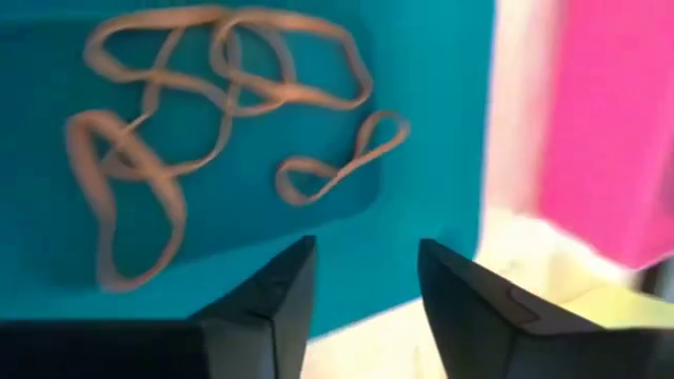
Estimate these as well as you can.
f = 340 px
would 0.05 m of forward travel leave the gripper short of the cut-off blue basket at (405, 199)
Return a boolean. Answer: true
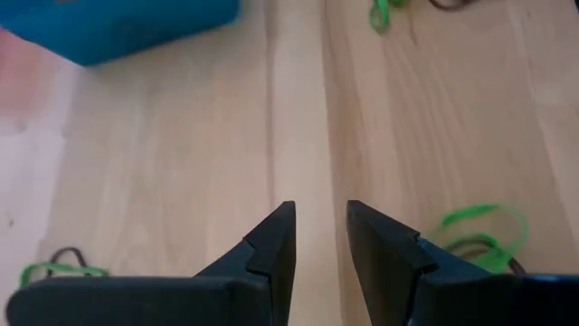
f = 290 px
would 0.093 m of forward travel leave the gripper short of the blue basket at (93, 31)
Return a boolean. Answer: true
